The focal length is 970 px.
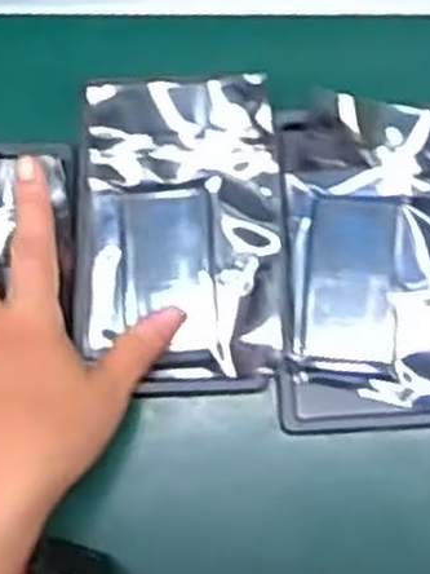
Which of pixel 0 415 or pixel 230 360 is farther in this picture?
pixel 230 360

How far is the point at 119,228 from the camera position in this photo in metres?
0.489

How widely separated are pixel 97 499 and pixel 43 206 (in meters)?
0.137

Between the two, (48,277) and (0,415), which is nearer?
(0,415)

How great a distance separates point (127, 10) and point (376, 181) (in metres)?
0.169

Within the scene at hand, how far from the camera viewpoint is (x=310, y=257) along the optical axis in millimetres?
482

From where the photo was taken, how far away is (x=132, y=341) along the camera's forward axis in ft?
1.523

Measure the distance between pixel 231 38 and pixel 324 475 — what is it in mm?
235

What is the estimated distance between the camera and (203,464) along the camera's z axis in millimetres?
471

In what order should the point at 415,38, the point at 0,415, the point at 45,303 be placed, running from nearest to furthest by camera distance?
the point at 0,415 < the point at 45,303 < the point at 415,38

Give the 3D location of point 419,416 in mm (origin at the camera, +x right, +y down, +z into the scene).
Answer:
(98, 62, 468)

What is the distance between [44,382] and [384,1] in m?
0.268

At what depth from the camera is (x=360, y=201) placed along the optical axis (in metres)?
0.484

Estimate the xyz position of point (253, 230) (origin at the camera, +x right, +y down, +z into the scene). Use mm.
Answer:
(19, -28, 475)

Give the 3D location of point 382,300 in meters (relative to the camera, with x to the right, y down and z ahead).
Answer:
(0.083, 0.007, 0.476)

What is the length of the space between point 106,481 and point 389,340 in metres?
0.148

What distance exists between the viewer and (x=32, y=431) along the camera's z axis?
0.414m

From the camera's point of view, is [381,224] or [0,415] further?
[381,224]

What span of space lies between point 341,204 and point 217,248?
0.066 meters

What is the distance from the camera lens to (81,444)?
43.1cm

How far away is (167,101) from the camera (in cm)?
48.9

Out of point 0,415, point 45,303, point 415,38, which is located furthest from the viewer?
point 415,38

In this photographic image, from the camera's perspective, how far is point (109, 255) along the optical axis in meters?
0.487
